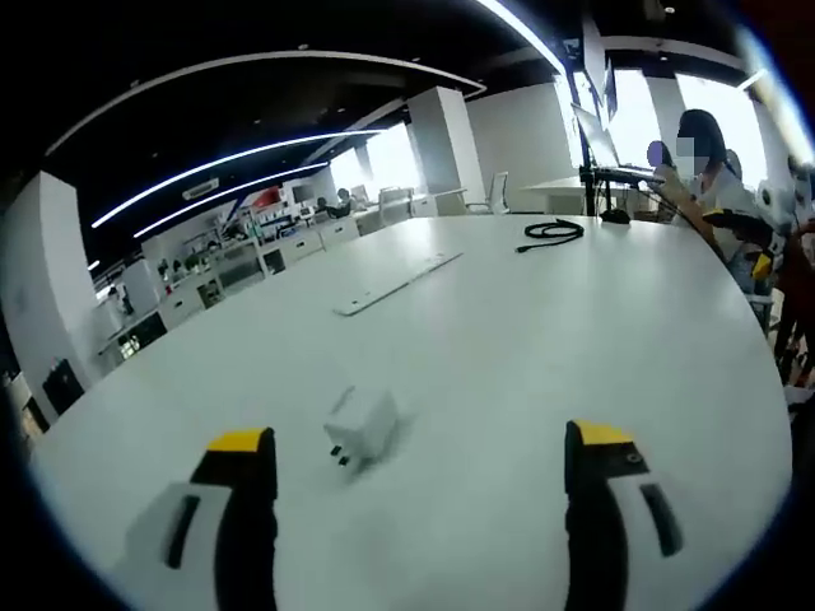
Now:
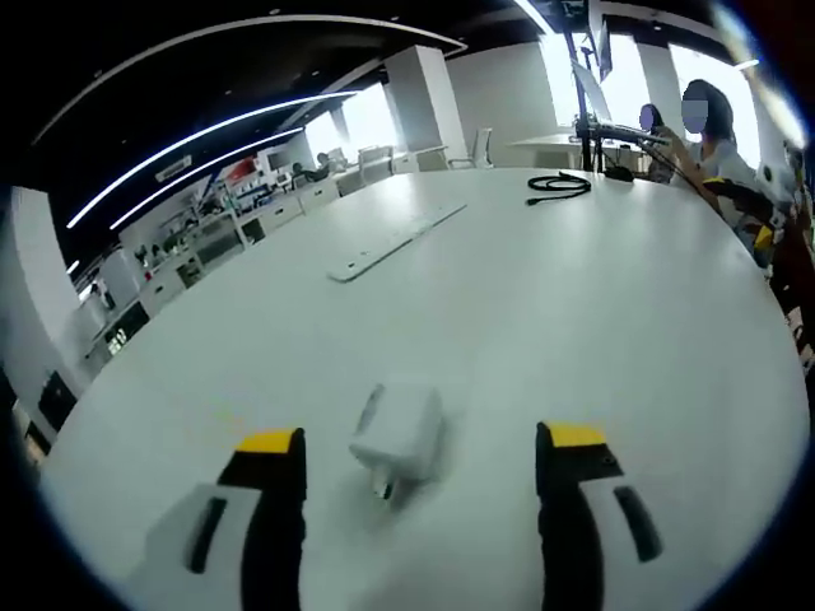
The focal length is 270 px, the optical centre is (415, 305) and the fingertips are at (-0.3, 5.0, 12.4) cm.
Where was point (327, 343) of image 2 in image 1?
[326, 361]
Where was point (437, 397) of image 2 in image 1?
[390, 400]
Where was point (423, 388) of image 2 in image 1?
[381, 391]
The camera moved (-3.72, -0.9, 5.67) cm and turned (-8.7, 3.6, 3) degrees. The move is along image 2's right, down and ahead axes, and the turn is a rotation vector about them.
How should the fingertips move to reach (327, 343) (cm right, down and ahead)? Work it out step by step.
Same point in image 1: (326, 361)
Lens distortion: too large to triangulate
Depth by eye ≈ 24.3 cm
Right of the camera ≈ -8.2 cm
Down from the camera ≈ 3.6 cm
From the fingertips = (right, down, depth) - fingertips = (-8.2, 3.6, 24.3) - (-0.3, 5.0, 12.4) = (-7.9, -1.4, 11.9) cm
Is that point where the fingertips would close? no
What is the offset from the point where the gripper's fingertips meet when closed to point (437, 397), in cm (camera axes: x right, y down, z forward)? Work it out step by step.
Same point in image 1: (390, 400)
Lens distortion: small
Without the rotation = (390, 400) rotated by (8.7, -3.6, -3) degrees = (378, 358)
Shift in x = 378 - 437 = -59 px
Pixels from centre = 378 - 415 = -37 px
Depth = (focal length * move right - pixels from centre * move ahead) / shift = (270 * (-3.72) - (-37) * 5.67) / (-59) = (-1004.4 - (-209.79)) / (-59) = -794.61 / (-59) = 13.5 cm
Right of the camera ≈ 1.2 cm
Down from the camera ≈ 4.8 cm
From the fingertips = (right, down, depth) - fingertips = (1.2, 4.8, 13.5) - (-0.3, 5.0, 12.4) = (1.5, -0.2, 1.1) cm
Is that point where the fingertips would close? maybe
